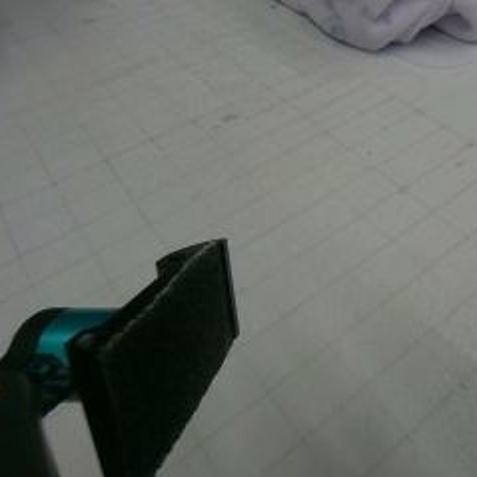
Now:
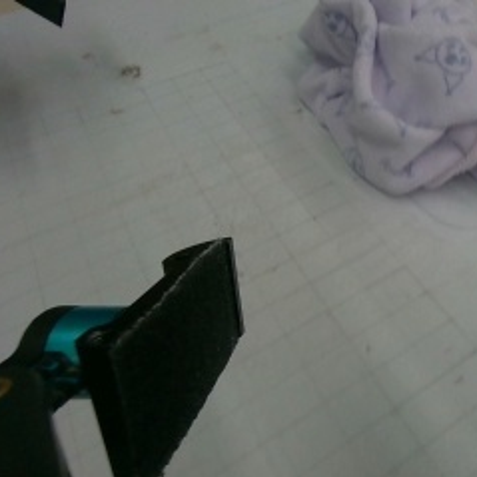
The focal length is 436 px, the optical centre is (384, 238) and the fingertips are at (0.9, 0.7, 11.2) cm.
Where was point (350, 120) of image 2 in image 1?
out of view
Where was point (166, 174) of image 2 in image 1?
[149, 58]
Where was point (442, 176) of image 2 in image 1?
[417, 24]
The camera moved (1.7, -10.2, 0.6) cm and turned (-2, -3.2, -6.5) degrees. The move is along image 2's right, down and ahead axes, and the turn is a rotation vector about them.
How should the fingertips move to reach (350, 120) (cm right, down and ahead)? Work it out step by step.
Match in image 1: out of view, so can't triangulate
Depth by eye ≈ 25.0 cm
Right of the camera = (x - centre x) * depth / focal length = (350 - 384) * 25.0 / 436 = -1.9 cm
Down from the camera = (y - centre y) * depth / focal length = (120 - 238) * 25.0 / 436 = -6.8 cm
From the fingertips = (right, down, depth) - fingertips = (-1.9, -6.8, 25.0) - (0.9, 0.7, 11.2) = (-2.8, -7.5, 13.8) cm
Between the fingers? no
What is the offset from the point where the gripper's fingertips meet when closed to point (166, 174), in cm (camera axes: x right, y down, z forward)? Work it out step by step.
Match in image 1: (149, 58)
Lens distortion: small
Without the rotation = (149, 58) rotated by (2, 3.2, 6.5) degrees = (198, 21)
Shift in y = 21 - 174 = -153 px
Pixels from centre = 21 - 238 = -217 px
Depth = (focal length * move down - pixels from centre * move ahead) / shift = (436 * (-10.2) - (-217) * 0.6) / (-153) = (-4447.2 - (-130.2)) / (-153) = -4317 / (-153) = 28.2 cm
Right of the camera = (x - centre x) * depth / focal length = (166 - 384) * 28.2 / 436 = -14.1 cm
Down from the camera = (y - centre y) * depth / focal length = (174 - 238) * 28.2 / 436 = -4.1 cm
From the fingertips = (right, down, depth) - fingertips = (-14.1, -4.1, 28.2) - (0.9, 0.7, 11.2) = (-15.0, -4.8, 17.0) cm
Between the fingers? no
